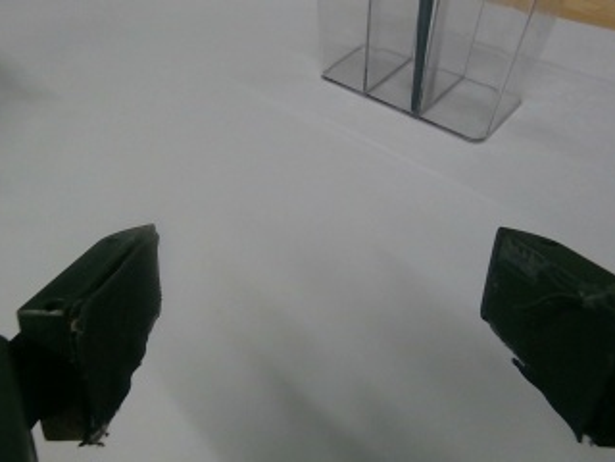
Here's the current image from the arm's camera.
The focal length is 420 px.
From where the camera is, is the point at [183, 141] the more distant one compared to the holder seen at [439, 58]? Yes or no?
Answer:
Yes
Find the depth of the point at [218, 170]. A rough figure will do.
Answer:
Around 25 cm
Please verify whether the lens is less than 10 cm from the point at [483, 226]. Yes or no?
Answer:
No
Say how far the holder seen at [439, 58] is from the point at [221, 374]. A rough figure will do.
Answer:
Around 20 cm
